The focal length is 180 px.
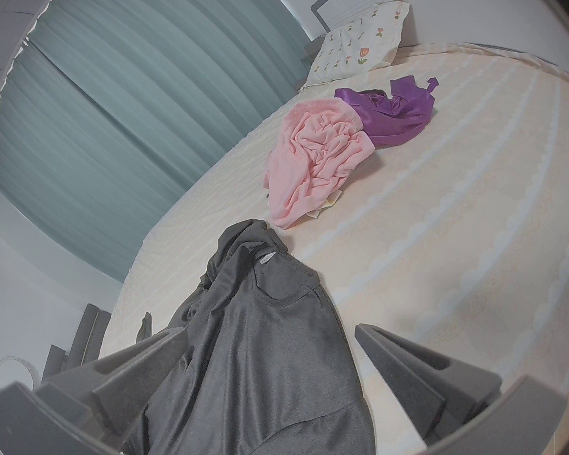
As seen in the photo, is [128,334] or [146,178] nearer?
[128,334]

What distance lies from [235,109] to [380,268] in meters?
1.535

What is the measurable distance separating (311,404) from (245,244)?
225mm

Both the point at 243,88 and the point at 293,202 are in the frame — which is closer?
the point at 293,202

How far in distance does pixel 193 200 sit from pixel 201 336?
793mm

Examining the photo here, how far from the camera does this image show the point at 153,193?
55.92 inches

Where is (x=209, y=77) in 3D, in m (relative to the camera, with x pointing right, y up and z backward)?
(-0.527, 1.130, -1.077)

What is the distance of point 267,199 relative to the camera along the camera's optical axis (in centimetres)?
41.1

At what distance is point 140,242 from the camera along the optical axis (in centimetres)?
164.9

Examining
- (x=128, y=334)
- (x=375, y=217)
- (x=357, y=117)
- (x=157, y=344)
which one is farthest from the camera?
(x=128, y=334)

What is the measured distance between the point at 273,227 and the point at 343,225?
12.9 cm

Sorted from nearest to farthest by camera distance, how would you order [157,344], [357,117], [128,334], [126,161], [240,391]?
[157,344] → [240,391] → [357,117] → [128,334] → [126,161]

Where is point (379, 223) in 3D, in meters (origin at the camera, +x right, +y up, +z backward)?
(0.119, 0.006, -0.220)

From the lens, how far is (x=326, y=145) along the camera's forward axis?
27.5 centimetres

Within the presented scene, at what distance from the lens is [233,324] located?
235 mm

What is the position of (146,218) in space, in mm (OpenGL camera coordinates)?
(-1361, 108, -1529)

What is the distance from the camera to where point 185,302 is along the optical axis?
1.068 ft

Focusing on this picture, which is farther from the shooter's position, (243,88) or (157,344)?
(243,88)

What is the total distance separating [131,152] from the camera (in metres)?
1.164

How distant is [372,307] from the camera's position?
0.165 m

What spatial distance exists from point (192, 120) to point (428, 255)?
1611 mm

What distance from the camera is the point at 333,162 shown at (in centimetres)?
26.9

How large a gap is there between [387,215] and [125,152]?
5.988 ft
